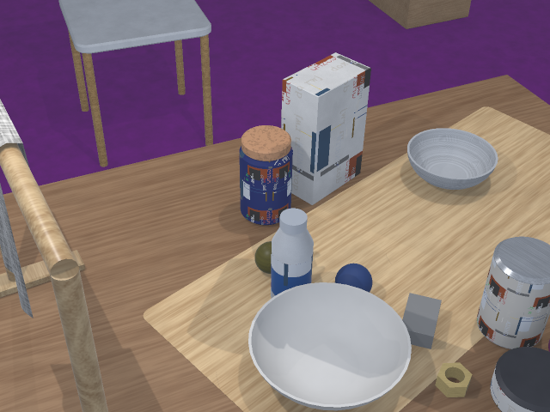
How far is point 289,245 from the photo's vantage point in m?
0.836

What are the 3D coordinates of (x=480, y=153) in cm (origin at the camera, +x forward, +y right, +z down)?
(110.7, 30.0, -7.7)

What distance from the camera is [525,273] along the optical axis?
2.584 feet

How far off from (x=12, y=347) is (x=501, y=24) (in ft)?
10.429

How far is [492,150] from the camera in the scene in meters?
1.084

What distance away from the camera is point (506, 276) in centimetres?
79.4

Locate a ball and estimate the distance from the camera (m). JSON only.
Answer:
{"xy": [355, 276], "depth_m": 0.878}

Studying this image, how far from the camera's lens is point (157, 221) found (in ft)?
3.334

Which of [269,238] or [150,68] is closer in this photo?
[269,238]

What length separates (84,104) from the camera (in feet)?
9.437

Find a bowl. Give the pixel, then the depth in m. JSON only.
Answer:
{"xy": [451, 158], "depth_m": 1.127}

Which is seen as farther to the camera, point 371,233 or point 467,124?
point 467,124

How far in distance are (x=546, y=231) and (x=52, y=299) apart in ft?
2.097

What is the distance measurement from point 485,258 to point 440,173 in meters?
0.178

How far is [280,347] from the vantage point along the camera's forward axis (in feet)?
2.741

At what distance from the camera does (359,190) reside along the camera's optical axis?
1.075 metres

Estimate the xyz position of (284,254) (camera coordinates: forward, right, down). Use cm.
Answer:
(84.0, 1.0, 5.4)

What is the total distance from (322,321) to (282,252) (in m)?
0.095

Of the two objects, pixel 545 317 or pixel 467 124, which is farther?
pixel 467 124
